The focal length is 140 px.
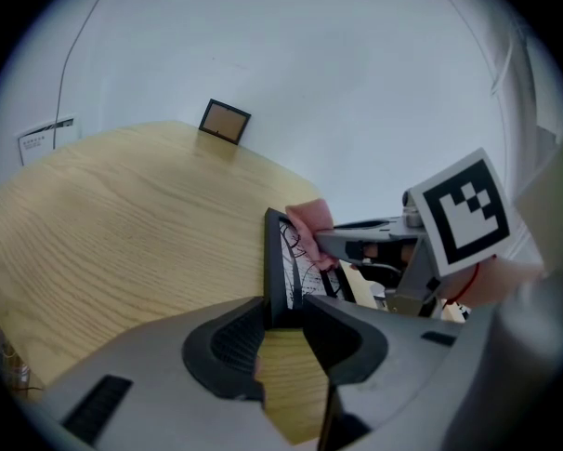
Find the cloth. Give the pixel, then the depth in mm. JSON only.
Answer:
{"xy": [308, 220], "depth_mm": 180}

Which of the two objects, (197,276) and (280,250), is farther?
(280,250)

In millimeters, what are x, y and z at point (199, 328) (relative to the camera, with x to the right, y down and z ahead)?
(-35, 44, 46)

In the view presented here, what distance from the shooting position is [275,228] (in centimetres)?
17.0

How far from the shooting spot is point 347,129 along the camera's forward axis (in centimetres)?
41.8

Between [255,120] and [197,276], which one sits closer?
[197,276]

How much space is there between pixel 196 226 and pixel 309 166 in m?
0.479

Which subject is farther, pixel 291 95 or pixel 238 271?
pixel 291 95

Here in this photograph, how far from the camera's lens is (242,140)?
437mm

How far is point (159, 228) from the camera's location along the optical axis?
0.104 meters

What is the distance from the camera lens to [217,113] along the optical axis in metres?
0.362

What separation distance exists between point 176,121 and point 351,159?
0.660m

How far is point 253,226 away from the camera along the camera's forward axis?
17.4cm

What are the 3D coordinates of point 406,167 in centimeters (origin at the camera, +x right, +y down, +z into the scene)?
(57.5, -26.5, 49.3)

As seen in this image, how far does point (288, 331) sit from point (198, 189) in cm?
19.5

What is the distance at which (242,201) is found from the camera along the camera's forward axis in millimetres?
202

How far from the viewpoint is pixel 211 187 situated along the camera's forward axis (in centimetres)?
18.9

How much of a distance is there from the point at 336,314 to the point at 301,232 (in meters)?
0.123
